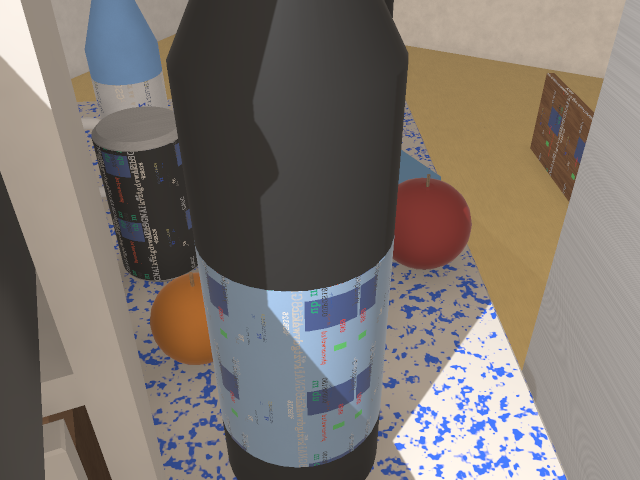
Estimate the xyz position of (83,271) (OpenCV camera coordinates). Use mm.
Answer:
(-59, 8, 153)

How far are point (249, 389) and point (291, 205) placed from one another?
4.13 inches

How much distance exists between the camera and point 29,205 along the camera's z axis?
138 millimetres

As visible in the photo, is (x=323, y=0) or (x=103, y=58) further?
(x=103, y=58)

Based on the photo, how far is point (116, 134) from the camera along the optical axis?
1.365 feet

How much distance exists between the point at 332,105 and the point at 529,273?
5.825ft

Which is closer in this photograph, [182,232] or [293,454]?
[293,454]

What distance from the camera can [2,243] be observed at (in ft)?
0.532

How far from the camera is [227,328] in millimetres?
259

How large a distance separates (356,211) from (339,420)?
0.116 meters

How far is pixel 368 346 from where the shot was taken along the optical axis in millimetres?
272

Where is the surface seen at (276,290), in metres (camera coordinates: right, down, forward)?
(-0.017, 0.019, 0.234)

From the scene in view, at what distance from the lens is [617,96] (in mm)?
767

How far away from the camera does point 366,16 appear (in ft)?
0.640

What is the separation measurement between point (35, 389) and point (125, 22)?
1.313 feet

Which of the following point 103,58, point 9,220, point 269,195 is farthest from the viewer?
point 103,58

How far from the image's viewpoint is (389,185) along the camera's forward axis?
0.231 m
